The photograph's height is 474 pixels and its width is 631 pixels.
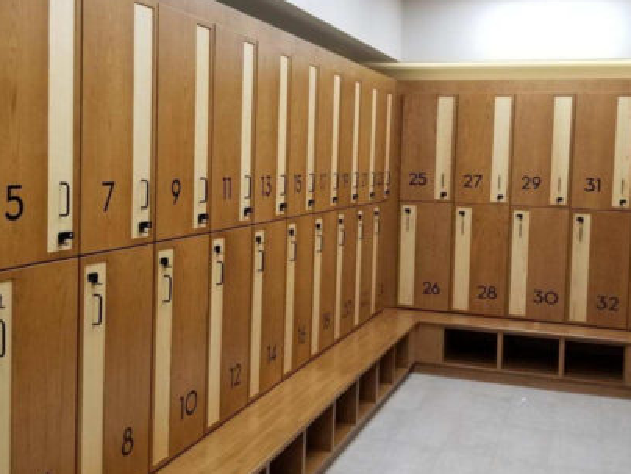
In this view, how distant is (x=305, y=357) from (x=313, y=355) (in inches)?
6.1

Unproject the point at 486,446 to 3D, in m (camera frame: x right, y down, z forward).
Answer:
(1.10, 1.34, 5.23)

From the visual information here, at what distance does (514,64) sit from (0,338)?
19.6ft

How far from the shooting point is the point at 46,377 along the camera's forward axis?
2796 mm

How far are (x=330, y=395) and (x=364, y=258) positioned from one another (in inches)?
79.8

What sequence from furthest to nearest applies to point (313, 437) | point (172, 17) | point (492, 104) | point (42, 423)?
point (492, 104) → point (313, 437) → point (172, 17) → point (42, 423)

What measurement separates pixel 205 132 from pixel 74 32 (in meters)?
1.05

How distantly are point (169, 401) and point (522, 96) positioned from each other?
4.49 m

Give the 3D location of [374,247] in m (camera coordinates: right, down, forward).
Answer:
(0.48, 0.09, 6.80)

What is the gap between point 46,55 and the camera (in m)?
2.72

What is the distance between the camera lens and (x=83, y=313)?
2.98m

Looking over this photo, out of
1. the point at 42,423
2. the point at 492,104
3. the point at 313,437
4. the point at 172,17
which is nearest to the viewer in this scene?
the point at 42,423

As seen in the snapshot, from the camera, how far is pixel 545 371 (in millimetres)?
6695

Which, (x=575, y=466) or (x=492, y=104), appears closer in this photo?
(x=575, y=466)

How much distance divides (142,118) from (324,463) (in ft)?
7.55

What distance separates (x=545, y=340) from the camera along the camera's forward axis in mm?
7666

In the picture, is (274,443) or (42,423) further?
(274,443)

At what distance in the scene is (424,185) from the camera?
288 inches

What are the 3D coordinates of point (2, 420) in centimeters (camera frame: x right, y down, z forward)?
(-98, 57, 259)

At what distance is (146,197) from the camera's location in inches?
132

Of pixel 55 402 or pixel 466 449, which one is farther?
pixel 466 449

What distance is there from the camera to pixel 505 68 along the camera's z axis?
7653mm

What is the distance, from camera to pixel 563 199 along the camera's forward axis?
689 cm
